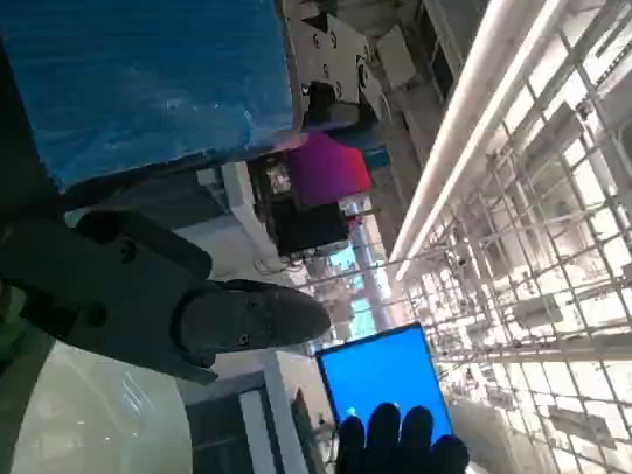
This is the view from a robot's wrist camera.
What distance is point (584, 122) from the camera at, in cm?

About 341.3 centimetres

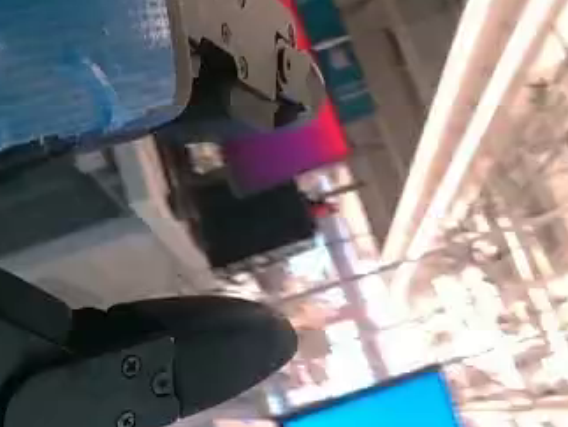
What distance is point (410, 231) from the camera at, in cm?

About 577.5 centimetres

